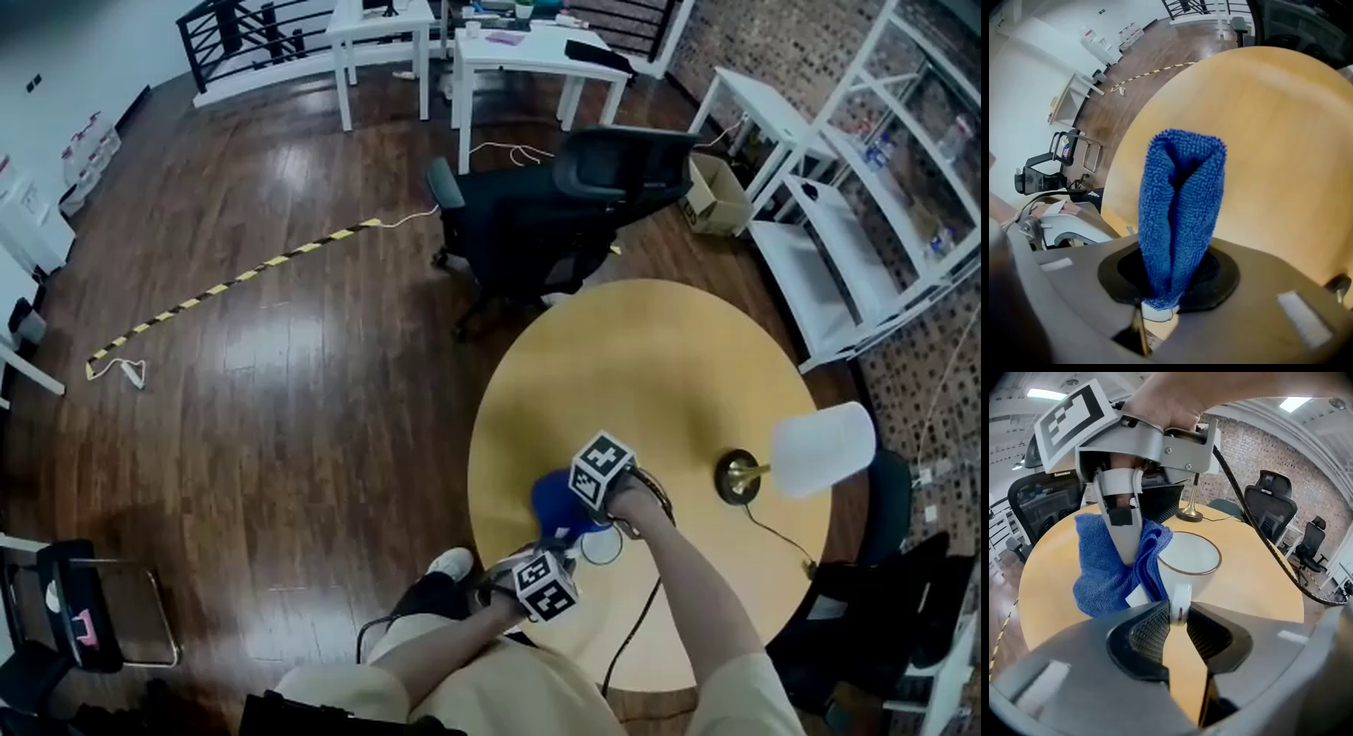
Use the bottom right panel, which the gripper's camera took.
[INFO] the surface at (1176, 493) ↔ the surface at (1248, 504) distance (meters): 1.063
[INFO] farther object (the surface at (1207, 505) | the surface at (1248, 504)): surface at (1207, 505)
[INFO] the surface at (1145, 523) depth (meters): 0.113
[INFO] more distant of the surface at (1176, 493) / the surface at (1232, 542): surface at (1232, 542)
